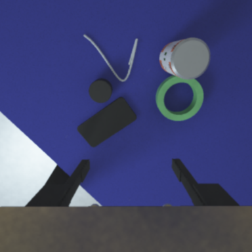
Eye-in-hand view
What distance separates the phone at (107, 122) from the camera? A rough figure will do. Say it as you would aloud. -> Four hundred seventy-four millimetres.
Estimate the camera's range to the can at (185, 57). A rough figure will do. Say it as you would aloud. -> Three hundred fourteen millimetres.
The cylinder at (100, 91) vs the surface at (39, 160), which is nearer the lens? -> The cylinder at (100, 91).
Give me the range from the camera to the surface at (38, 81). A rough figure will do. Say it as you would aloud. -> Four hundred forty-seven millimetres.
